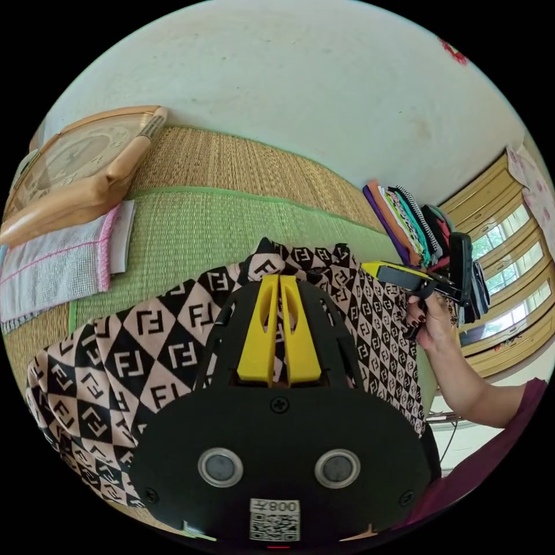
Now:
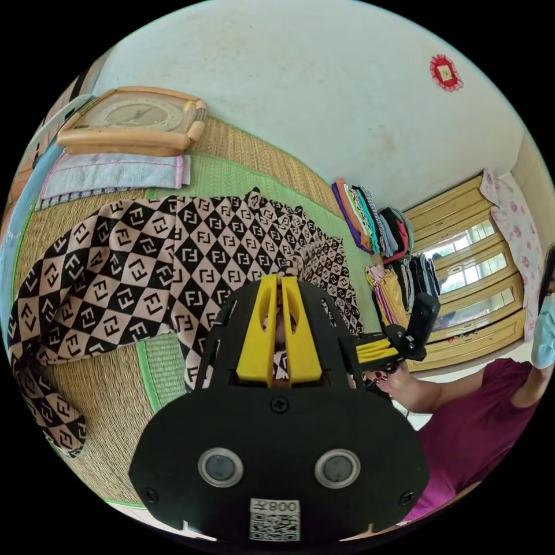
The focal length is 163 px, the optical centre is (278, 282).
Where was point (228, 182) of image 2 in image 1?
[207, 234]
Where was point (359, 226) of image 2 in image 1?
[407, 241]
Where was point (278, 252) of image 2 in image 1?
hidden
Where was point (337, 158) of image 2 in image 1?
[366, 154]
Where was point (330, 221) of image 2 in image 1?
[375, 244]
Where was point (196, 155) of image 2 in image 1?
[149, 195]
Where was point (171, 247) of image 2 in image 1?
[123, 424]
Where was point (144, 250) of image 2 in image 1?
[93, 432]
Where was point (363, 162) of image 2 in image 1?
[397, 156]
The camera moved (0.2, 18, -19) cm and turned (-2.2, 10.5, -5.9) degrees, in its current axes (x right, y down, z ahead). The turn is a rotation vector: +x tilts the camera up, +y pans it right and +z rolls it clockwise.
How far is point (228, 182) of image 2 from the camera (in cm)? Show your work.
Same point in image 1: (207, 234)
Lens distortion: too large to triangulate
Estimated depth ≈ 38.5 cm
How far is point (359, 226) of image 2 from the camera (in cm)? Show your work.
Same point in image 1: (407, 241)
Lens distortion: too large to triangulate
Estimated depth ≈ 88.3 cm
